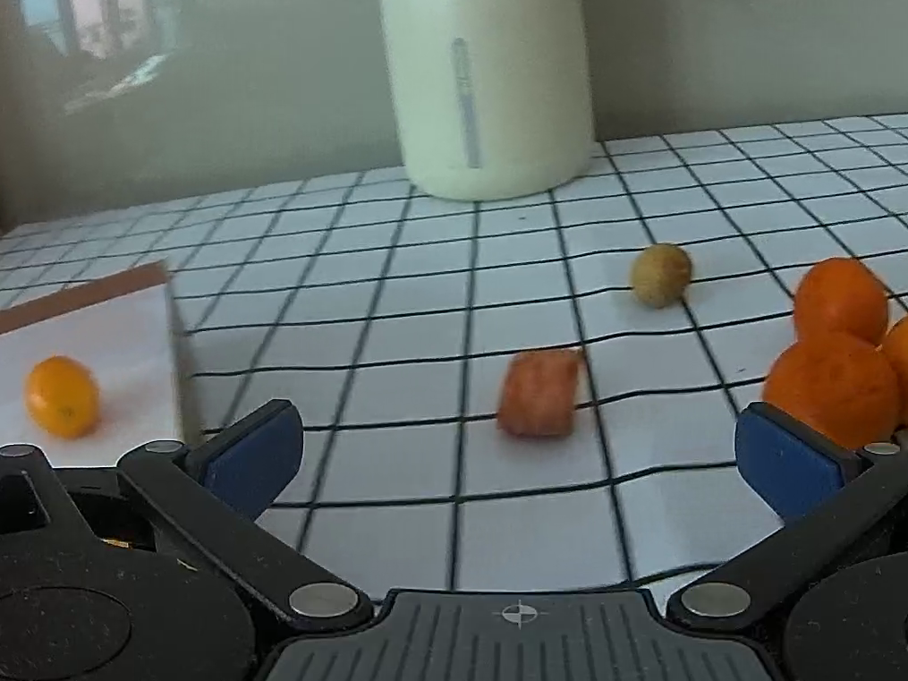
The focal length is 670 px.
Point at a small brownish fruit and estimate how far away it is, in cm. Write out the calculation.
Position in the image: (662, 273)
Edge pixels: (660, 243), (660, 309)
Apparent span = 309 - 243 = 66 px
Actual span ≈ 2.7 cm
Distance from the camera = focal length * actual span / apparent span = 670 * 2.7 / 66 = 27.4 cm
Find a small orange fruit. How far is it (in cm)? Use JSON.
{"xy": [63, 395], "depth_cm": 21.2}
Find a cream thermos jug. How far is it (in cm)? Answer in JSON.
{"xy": [481, 31], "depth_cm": 37.5}
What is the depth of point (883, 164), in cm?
40.4
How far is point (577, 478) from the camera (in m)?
0.195
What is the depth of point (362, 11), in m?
0.499
